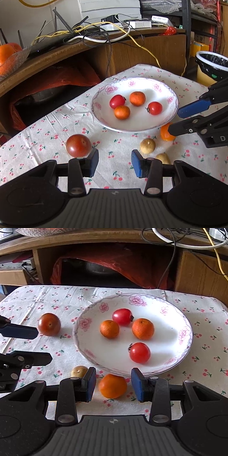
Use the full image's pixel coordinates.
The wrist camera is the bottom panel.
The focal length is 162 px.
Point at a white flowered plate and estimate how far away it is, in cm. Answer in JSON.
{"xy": [166, 365], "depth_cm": 19.4}
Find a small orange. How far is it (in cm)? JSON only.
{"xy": [112, 385], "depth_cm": 17.9}
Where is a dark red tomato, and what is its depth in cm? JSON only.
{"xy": [49, 324], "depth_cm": 25.0}
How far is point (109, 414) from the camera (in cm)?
17.6
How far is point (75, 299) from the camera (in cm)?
34.5
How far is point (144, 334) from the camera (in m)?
0.238
